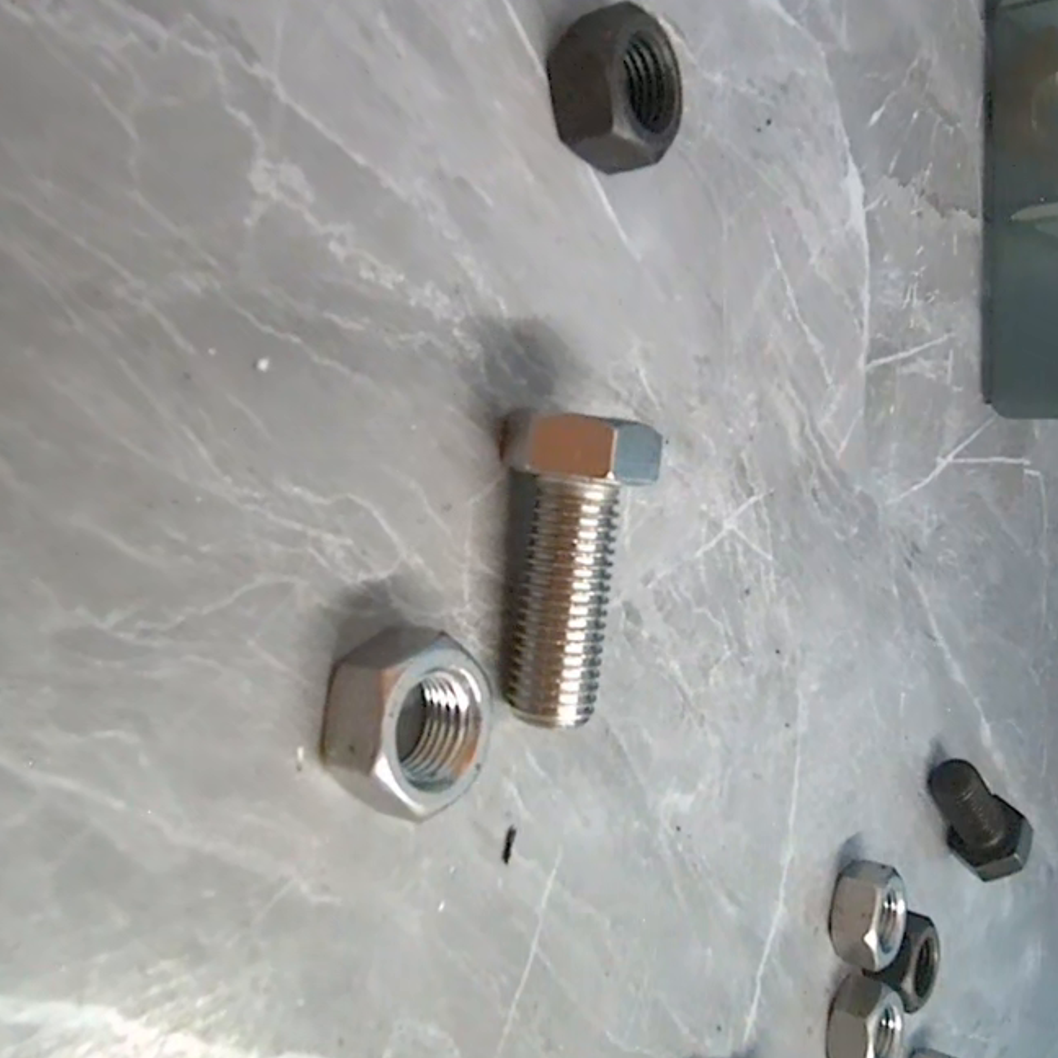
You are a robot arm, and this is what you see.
To shrink the gap between the large silver nut at pixel column 402, row 706 and the black nut at pixel column 609, row 59, which way in the picture should the large silver nut at pixel column 402, row 706 be slid, left or right?
right
After a left-right flip of the picture, where would the large silver nut at pixel column 402, row 706 sit relative to the black nut at pixel column 609, row 59: left or right?
right
